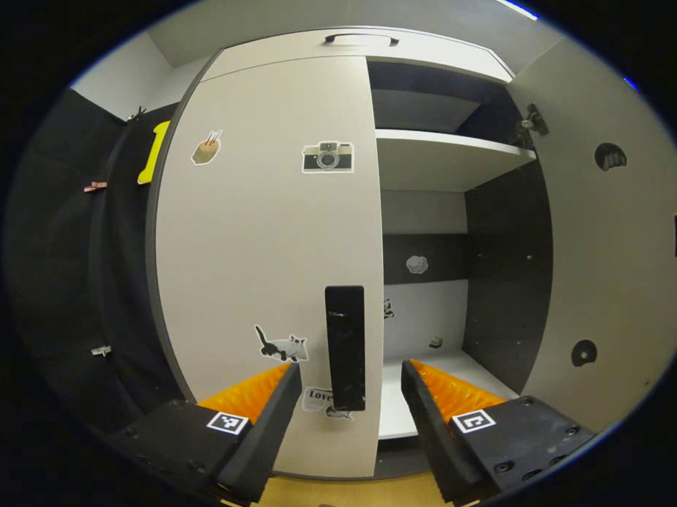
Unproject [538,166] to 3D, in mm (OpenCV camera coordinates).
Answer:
(278, -143, 223)

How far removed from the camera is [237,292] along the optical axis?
0.718ft

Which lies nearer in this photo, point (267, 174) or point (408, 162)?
point (267, 174)

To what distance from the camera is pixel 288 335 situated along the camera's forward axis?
8.61 inches

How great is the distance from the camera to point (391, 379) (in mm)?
428

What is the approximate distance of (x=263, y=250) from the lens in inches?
8.53

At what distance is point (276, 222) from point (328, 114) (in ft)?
0.466

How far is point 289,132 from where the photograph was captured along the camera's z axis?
0.704 feet

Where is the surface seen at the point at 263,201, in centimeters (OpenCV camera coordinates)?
(-7.2, -5.7, 21.6)

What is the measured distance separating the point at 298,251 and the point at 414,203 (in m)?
0.385

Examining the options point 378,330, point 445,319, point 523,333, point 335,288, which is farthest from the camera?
point 445,319

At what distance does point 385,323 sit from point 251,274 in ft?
1.300

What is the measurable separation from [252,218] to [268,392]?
17.2cm

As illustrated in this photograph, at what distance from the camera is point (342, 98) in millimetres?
213

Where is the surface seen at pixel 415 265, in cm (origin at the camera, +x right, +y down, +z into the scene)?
(17.3, 3.1, 51.6)

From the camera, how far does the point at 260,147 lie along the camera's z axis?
8.48 inches

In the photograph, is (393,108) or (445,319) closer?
(393,108)

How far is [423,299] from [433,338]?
126 mm

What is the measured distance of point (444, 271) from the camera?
20.27 inches

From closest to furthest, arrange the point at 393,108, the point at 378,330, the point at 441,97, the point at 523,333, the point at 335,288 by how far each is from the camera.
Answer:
1. the point at 335,288
2. the point at 378,330
3. the point at 523,333
4. the point at 441,97
5. the point at 393,108

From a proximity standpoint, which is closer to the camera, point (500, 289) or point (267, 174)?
point (267, 174)

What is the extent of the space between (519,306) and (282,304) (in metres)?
0.362

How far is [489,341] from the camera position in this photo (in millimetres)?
387
